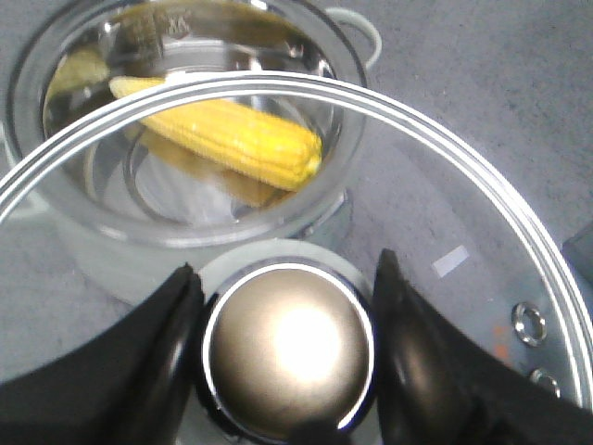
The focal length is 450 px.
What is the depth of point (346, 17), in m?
0.371
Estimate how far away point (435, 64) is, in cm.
54.2
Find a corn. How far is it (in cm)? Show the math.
Location: (266, 147)
Opposite edges: (223, 163), (245, 105)
Span in pixels = sqrt((245 - 223)^2 + (163 - 105)^2) = 62 px
True span: about 4.8 cm
Depth = focal length * true span / span in pixels = 450 * 4.8 / 62 = 34.8 cm
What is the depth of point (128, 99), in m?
0.176
